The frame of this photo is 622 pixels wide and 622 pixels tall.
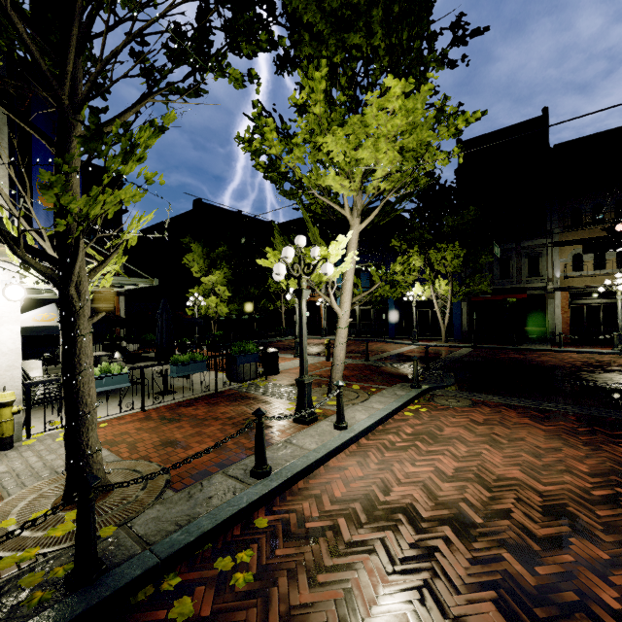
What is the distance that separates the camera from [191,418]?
6617 mm

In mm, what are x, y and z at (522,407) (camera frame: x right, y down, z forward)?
(4856, 2222, 7145)

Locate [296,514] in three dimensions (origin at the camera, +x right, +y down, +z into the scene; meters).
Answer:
(-0.16, 2.32, 3.54)

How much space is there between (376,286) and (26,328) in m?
8.55

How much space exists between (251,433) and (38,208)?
230 inches

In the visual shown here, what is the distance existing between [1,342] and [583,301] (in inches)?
1004

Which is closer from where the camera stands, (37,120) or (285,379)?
(37,120)

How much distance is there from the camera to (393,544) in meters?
3.05

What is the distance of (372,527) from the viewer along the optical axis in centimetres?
331

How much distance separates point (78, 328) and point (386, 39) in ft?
23.1

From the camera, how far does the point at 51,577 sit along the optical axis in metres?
2.59

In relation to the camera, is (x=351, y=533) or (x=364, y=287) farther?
(x=364, y=287)

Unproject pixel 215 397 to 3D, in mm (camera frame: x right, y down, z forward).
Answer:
(-2523, 2292, 8195)

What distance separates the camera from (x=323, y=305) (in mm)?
27344

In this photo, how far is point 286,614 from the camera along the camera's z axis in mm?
2369

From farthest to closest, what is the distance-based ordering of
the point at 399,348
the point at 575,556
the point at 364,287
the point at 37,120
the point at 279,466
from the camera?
the point at 364,287
the point at 399,348
the point at 37,120
the point at 279,466
the point at 575,556

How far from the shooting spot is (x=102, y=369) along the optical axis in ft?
21.4

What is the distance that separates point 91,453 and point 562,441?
7087 mm

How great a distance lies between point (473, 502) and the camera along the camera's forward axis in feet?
12.1

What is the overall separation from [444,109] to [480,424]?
6.04 m

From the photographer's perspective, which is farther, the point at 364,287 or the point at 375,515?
the point at 364,287

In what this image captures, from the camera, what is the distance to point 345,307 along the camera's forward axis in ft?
25.3

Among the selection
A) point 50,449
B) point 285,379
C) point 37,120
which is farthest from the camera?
point 285,379
